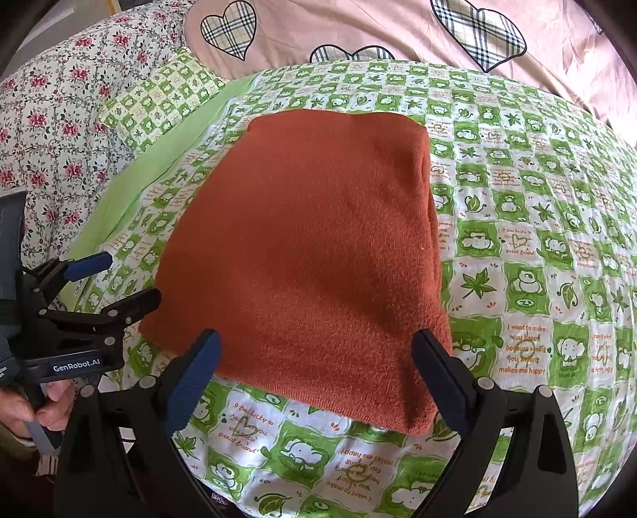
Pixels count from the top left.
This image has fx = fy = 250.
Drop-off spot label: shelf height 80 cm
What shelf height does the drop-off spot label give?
The label gives a shelf height of 80 cm.
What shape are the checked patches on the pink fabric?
Heart-shaped
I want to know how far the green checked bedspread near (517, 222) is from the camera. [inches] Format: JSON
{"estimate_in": 6.5}
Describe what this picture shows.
A folded rust-coloured cloth lies on green and white patterned bedding, with black gripper parts and part of a hand at the edges of the view.
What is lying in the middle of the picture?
It is a folded, rust-coloured cloth that looks like a towel.
